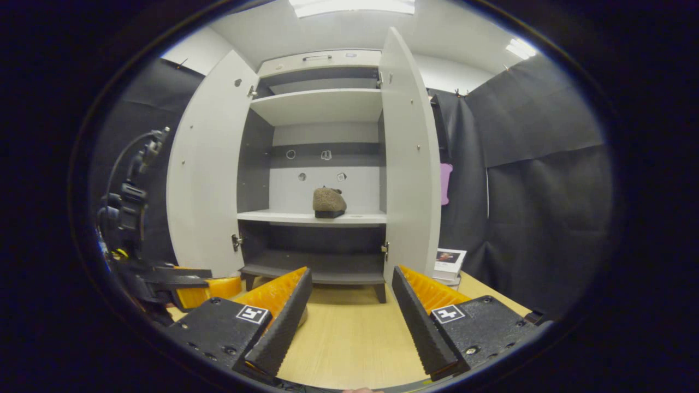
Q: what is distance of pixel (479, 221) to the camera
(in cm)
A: 91.0 cm.
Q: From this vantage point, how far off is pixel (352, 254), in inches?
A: 24.5 in.
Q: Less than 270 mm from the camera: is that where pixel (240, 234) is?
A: No.
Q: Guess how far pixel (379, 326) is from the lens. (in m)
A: 0.333 m.
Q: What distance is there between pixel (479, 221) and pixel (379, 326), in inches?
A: 38.7 in.
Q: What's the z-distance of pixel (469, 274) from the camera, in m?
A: 0.924 m.
